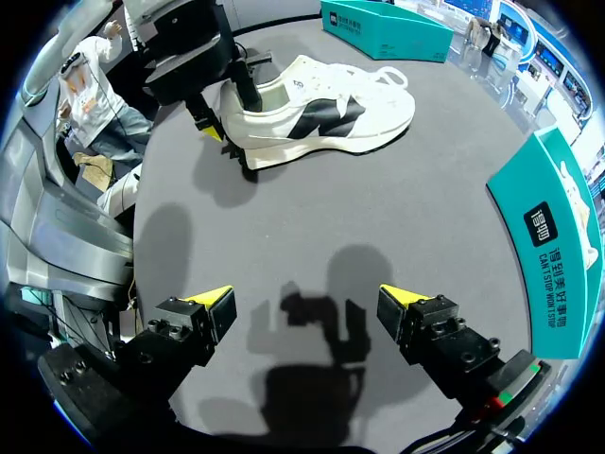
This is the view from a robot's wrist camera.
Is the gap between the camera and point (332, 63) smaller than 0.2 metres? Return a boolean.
false
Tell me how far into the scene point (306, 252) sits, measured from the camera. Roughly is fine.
That's 23 centimetres.
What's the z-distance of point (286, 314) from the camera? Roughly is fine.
Depth: 21 centimetres.
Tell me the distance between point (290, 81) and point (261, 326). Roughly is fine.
Around 30 centimetres, point to point.
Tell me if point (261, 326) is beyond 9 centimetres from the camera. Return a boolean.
true
